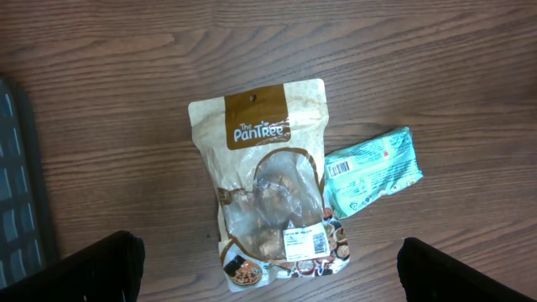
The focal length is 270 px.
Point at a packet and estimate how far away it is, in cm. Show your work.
Position in the image: (258, 127)
Endpoints: (254, 90), (289, 277)
Apparent size = sqrt((289 - 254)**2 + (277 - 90)**2) = 190 px
True size ~ 21.4 cm
Depth = focal length * true size / apparent size = 270 * 21.4 / 190 = 30.4 cm
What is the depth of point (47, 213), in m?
0.298
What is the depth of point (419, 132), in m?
0.348
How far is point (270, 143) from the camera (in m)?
0.291
